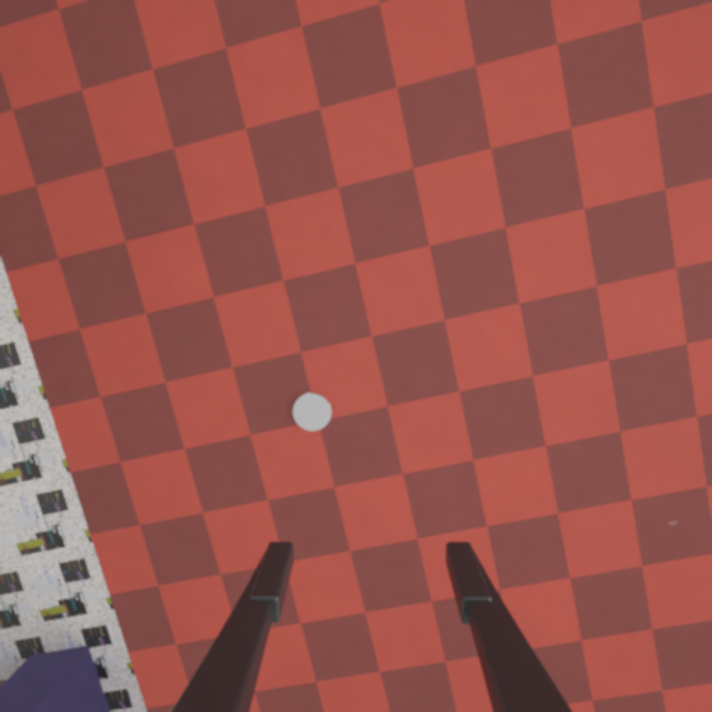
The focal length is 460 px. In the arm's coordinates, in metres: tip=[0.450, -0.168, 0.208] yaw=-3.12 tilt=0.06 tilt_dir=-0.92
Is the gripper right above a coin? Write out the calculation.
Coin: pixel (312, 411)
Going straight down, the gripper lands at: (376, 422)
Error right in the image ≈ -0.036 m
Error up in the image ≈ 0.007 m
Image right, in the arm's axes = (cos(yaw), sin(yaw)) = (cos(-3.12), sin(-3.12)) = (-1.000, -0.022)
Image up, in the arm's axes = (-sin(yaw), cos(yaw)) = (0.022, -1.000)
Move = error right × image right + error up × image up = -0.036 × (-1.000, -0.022) + 0.007 × (0.022, -1.000) = (0.036, -0.006) m
Goal = tip + move = (0.450, -0.168) + (0.036, -0.006) = (0.486, -0.174) m
Distance to move = √(0.036² + (-0.006)²) = 0.036 m
Lined up (within 0.02 m)? 0.036 ≥ 0.02, so no
